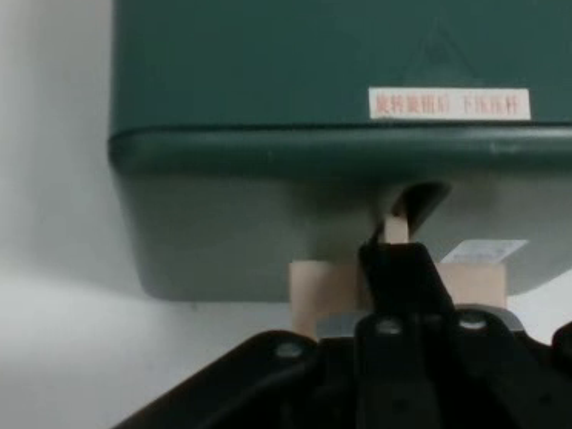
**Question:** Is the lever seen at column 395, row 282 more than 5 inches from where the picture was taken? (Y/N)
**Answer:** Y

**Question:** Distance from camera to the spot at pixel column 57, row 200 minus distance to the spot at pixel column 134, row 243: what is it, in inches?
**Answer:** 3.7

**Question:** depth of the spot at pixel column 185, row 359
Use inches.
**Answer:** 12.5

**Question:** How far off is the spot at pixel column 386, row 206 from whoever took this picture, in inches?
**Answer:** 7.7

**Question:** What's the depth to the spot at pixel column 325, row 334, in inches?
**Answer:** 6.6

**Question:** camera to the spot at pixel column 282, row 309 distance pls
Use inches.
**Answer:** 12.6

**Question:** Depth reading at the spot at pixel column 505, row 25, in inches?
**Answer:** 7.0

